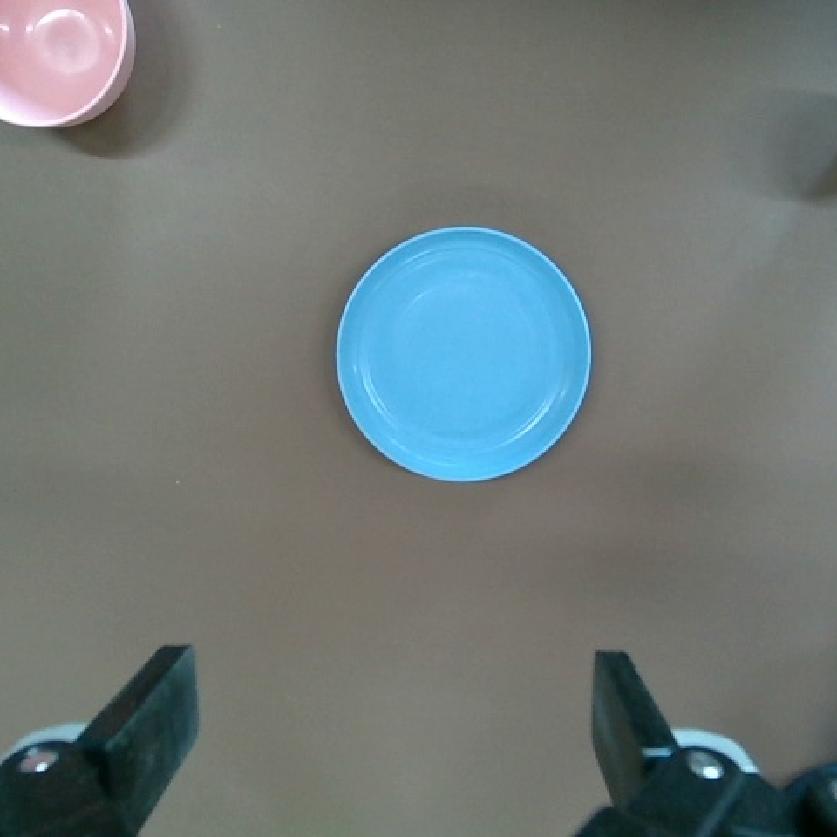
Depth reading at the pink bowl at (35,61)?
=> ~19.6in.
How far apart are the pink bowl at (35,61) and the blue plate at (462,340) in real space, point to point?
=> ~15.0in.
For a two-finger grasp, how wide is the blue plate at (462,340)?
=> ~7.9in.
